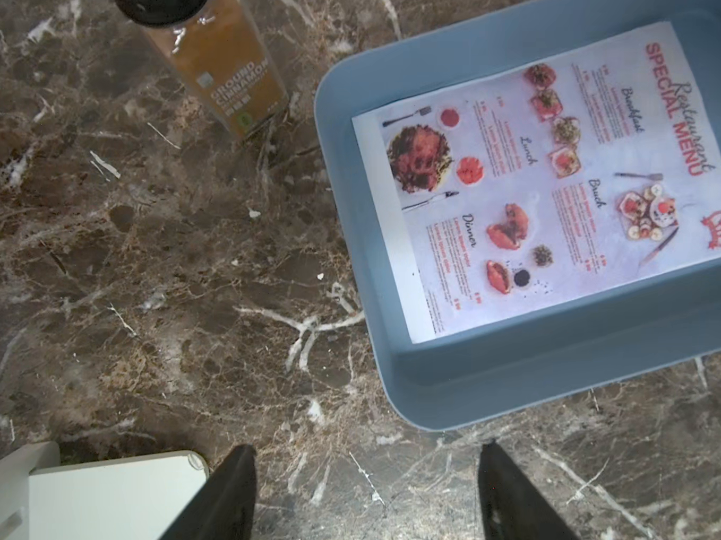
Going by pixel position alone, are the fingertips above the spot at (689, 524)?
yes
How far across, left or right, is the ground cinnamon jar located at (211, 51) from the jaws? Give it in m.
left 0.067 m
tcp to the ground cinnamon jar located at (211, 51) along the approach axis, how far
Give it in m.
about 0.117 m
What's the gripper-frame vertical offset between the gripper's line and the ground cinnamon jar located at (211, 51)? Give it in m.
up 0.095 m
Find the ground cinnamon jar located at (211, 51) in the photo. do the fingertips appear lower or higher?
lower
